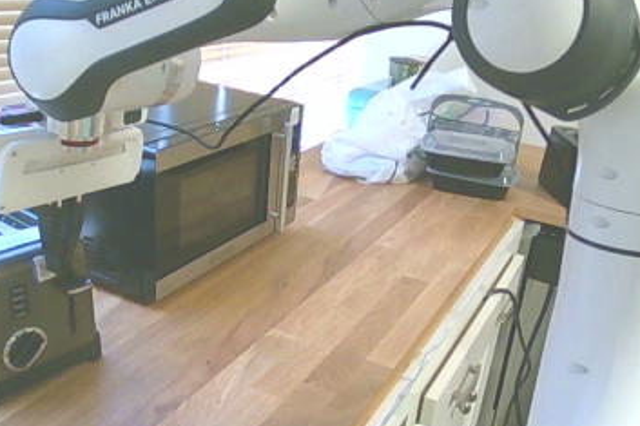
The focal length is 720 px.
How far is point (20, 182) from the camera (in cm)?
71.9
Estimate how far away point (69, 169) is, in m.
0.768
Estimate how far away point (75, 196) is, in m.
0.802
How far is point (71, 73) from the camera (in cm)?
57.8
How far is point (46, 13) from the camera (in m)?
0.574
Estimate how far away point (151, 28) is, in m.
0.545
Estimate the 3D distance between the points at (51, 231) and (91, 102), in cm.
25.2
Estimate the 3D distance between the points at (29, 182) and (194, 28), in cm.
29.7
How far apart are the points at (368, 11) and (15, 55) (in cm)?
29.2
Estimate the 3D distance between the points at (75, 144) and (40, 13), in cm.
18.9
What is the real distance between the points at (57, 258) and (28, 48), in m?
0.300
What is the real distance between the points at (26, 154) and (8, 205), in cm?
5.4
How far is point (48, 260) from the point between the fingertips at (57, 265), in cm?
1.2
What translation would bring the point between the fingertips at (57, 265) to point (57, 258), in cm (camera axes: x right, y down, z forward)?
0.8, -0.8, -2.0
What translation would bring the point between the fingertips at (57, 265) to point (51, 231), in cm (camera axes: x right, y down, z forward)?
0.9, -3.8, -3.8
